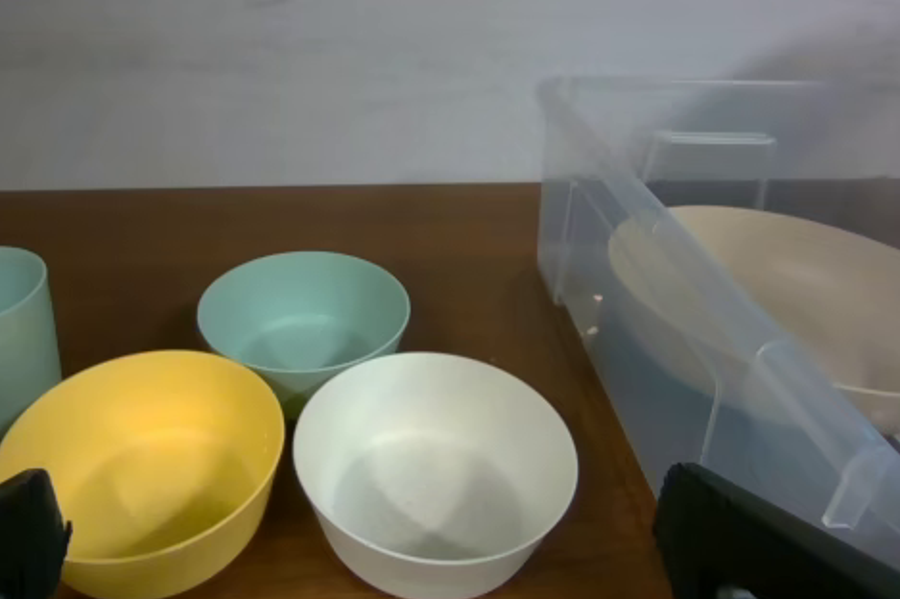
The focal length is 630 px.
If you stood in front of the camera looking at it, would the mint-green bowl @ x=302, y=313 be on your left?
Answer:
No
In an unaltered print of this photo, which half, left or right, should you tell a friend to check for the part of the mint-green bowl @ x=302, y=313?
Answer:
Left
